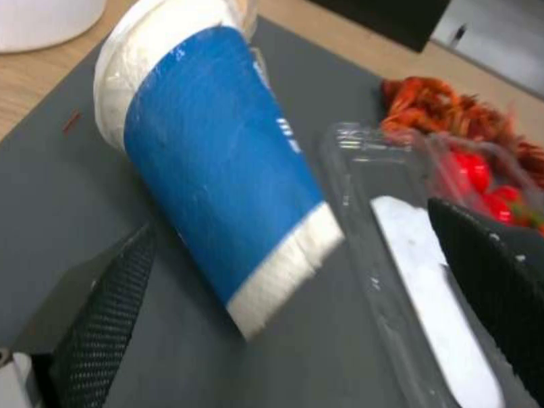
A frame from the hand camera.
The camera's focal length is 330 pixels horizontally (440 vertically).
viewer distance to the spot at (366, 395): 16.5 cm
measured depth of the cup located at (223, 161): 13.1 cm
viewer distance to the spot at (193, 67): 13.3 cm
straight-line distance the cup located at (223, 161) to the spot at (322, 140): 16.2 cm
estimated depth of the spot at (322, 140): 27.8 cm
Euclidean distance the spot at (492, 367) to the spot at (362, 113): 19.7 cm
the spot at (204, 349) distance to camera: 14.9 cm
